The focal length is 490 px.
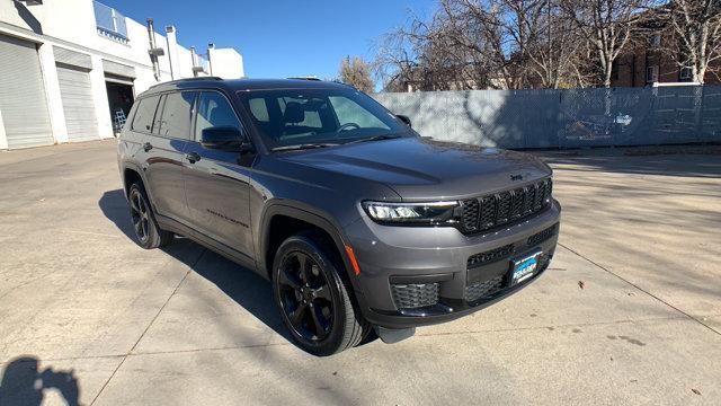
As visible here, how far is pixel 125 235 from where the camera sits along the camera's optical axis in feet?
20.3

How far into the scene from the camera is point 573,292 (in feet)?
13.2

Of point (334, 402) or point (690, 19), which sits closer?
point (334, 402)

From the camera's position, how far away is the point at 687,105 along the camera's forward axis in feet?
51.3

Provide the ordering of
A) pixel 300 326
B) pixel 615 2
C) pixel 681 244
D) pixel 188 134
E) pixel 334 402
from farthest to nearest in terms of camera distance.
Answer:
pixel 615 2 → pixel 681 244 → pixel 188 134 → pixel 300 326 → pixel 334 402

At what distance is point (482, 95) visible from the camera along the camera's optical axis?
15359 mm

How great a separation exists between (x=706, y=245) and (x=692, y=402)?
3220mm

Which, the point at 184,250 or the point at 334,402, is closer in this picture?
the point at 334,402

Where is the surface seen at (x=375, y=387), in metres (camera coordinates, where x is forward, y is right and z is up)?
(2.83, 0.09, -1.07)

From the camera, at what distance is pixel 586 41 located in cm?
1728

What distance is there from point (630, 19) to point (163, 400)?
18.5 meters

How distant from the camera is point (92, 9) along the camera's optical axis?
83.5 ft

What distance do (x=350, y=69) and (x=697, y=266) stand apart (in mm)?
55441

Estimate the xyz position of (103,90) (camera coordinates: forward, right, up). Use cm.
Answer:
(2636, -1394, 607)

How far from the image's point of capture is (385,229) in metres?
2.60

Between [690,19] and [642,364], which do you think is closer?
[642,364]

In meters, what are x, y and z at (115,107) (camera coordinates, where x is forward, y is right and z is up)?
(33.75, -16.99, 6.60)

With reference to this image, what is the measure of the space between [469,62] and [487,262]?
1787 cm

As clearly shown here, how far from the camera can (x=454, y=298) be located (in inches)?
106

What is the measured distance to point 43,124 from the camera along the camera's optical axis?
20.4 meters

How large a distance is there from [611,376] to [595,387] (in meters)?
0.17

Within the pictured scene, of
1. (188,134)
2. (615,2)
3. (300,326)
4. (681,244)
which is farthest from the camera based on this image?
(615,2)

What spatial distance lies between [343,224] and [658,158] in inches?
520
